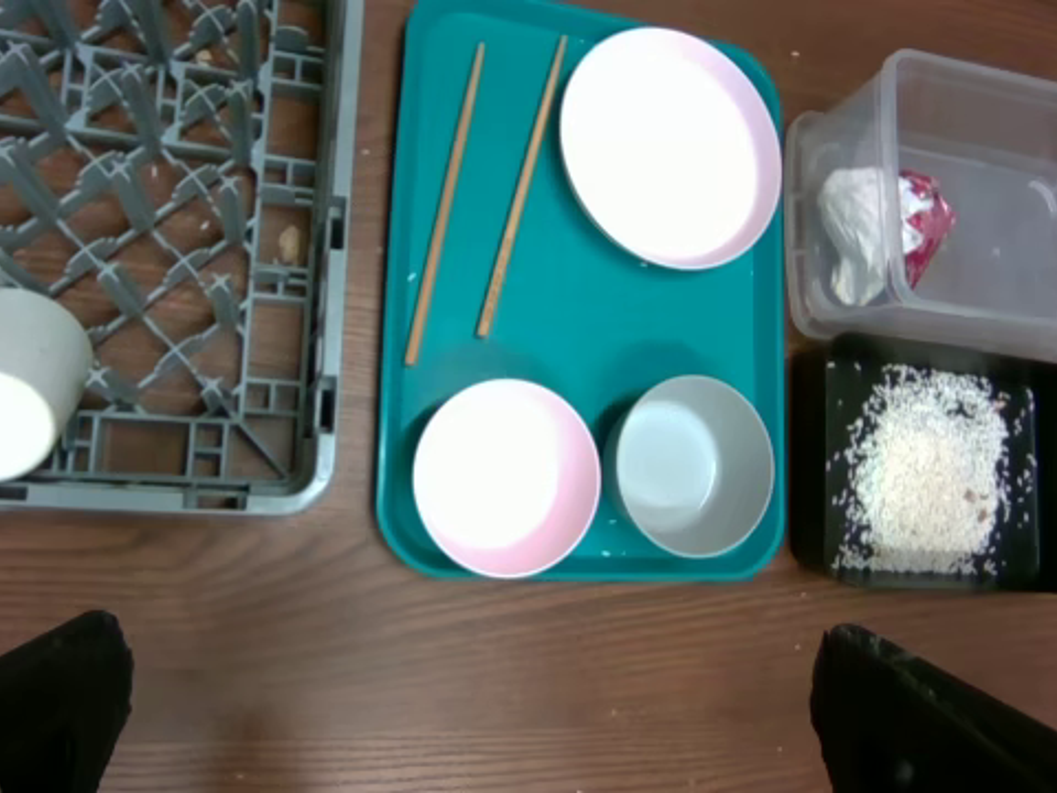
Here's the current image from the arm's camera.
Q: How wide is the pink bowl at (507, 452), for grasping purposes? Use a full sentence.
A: The pink bowl at (507, 452) is approximately 4.7 inches in width.
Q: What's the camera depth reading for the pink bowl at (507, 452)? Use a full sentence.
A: From where the picture was taken, the pink bowl at (507, 452) is about 18.2 inches away.
